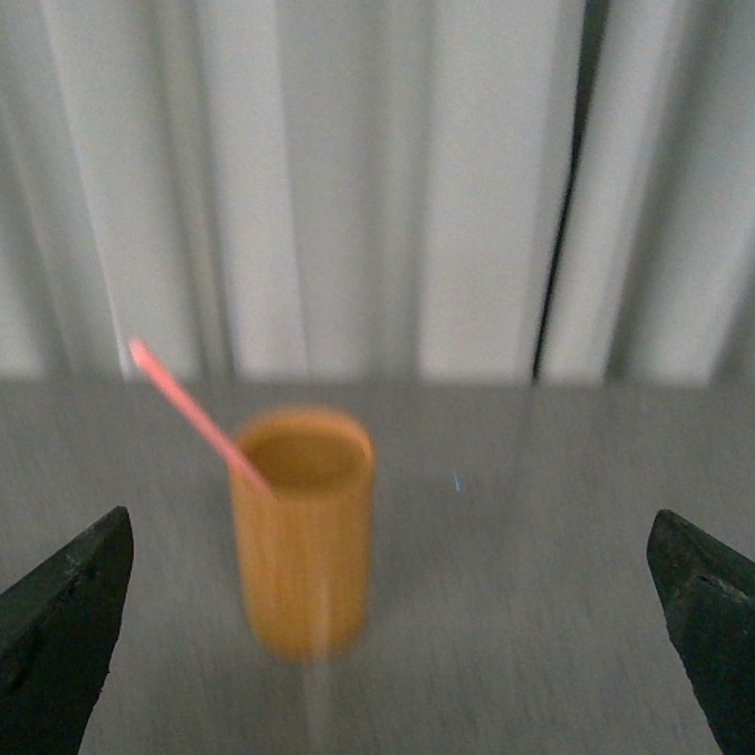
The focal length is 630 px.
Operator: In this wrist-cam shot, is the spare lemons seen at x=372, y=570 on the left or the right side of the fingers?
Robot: not in view
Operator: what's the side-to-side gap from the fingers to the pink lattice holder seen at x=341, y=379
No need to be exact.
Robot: not in frame
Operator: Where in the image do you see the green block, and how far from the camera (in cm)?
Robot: green block not found
